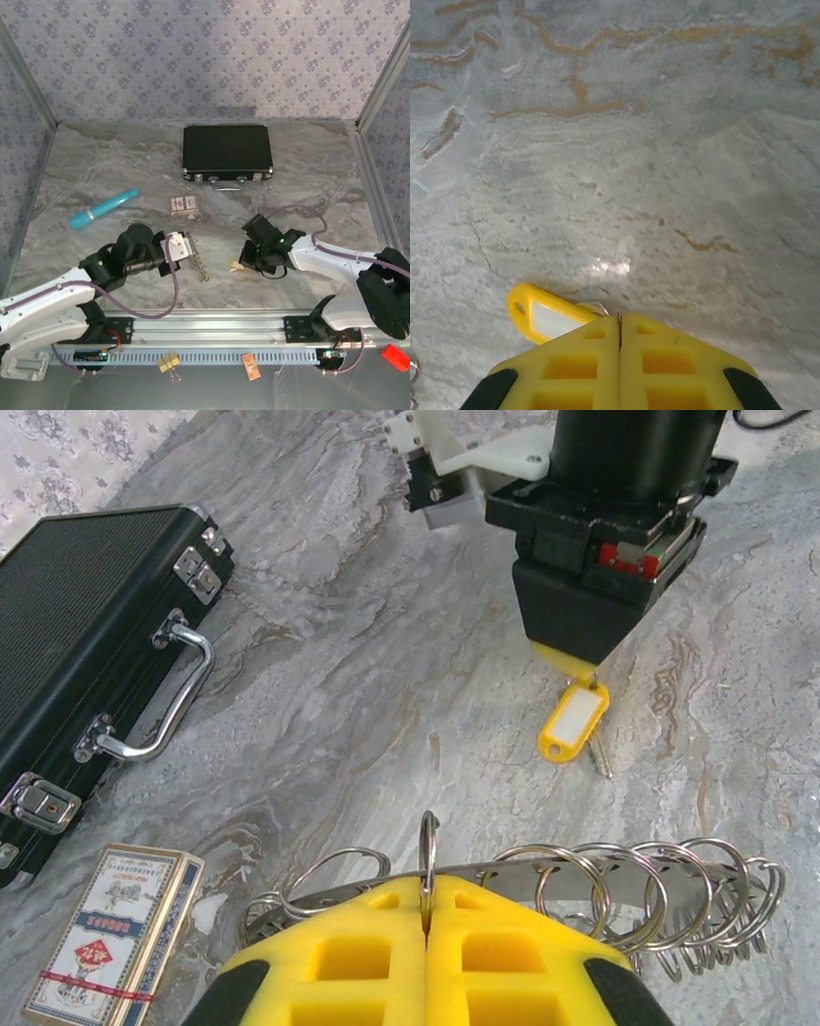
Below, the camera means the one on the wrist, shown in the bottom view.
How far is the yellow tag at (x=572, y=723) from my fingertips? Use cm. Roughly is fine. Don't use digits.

Seventeen centimetres.

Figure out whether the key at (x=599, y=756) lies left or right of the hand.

Right.

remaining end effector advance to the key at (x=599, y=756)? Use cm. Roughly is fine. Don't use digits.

Fifteen centimetres.

